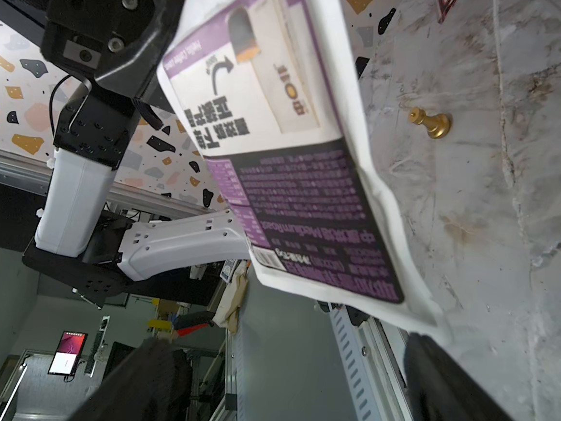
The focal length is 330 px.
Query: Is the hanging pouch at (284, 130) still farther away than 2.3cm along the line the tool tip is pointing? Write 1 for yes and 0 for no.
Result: 1
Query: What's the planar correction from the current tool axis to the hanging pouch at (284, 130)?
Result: 0.3cm left, 4.9cm up
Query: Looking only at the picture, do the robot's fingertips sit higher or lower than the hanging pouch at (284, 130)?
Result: lower
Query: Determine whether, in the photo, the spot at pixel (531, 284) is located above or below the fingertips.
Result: above
